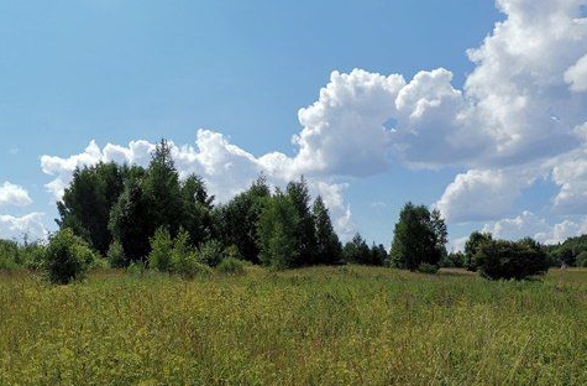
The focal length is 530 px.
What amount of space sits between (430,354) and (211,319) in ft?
10.8

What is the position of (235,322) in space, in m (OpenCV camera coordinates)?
(-0.84, 1.87, 7.55)

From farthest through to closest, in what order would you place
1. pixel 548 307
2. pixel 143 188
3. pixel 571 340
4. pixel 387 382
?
1. pixel 143 188
2. pixel 548 307
3. pixel 571 340
4. pixel 387 382

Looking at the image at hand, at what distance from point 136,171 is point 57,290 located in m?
52.7

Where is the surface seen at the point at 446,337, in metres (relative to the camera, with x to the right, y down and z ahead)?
(2.01, 1.90, 6.87)

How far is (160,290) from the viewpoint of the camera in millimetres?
11250

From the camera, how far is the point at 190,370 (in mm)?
5231

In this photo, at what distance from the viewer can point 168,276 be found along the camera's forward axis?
17863 millimetres

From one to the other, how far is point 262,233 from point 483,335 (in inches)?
1469

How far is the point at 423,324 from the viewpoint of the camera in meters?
8.02

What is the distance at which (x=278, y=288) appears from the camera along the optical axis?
12926mm

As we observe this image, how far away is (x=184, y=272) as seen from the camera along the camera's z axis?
2100cm

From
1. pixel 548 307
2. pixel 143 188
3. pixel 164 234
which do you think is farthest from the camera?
pixel 143 188

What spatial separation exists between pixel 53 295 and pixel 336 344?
6.16 meters

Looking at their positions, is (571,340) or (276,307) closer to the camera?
(571,340)

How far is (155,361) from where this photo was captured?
5.34 metres

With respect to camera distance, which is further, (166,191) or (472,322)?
(166,191)

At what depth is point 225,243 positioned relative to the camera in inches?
2560

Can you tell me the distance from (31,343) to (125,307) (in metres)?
2.15

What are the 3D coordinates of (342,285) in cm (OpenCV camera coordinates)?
(136, 254, 1441)

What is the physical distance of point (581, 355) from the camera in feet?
20.6

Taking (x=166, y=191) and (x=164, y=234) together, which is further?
(x=166, y=191)

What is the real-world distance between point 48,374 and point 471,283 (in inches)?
578
